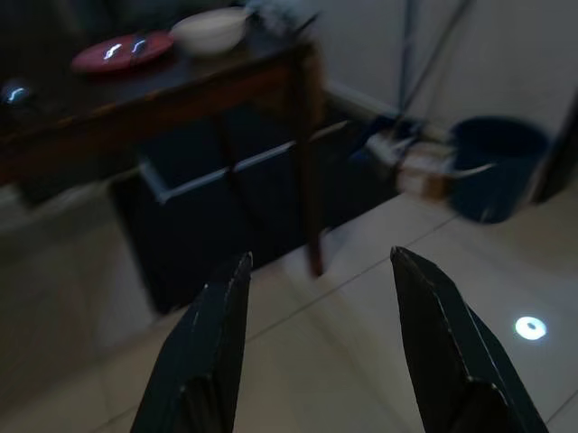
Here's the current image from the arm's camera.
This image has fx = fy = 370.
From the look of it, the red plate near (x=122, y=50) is 799 millimetres from the camera.
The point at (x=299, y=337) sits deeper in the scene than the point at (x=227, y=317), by 910 millimetres.
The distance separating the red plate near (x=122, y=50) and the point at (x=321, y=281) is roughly 793 millimetres.
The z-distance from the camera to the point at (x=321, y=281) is 1118 millimetres.
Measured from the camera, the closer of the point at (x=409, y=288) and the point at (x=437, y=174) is the point at (x=409, y=288).
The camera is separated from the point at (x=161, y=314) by 1081 millimetres.
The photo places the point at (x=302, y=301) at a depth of 1070 millimetres.
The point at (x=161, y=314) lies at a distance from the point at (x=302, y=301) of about 417 millimetres.
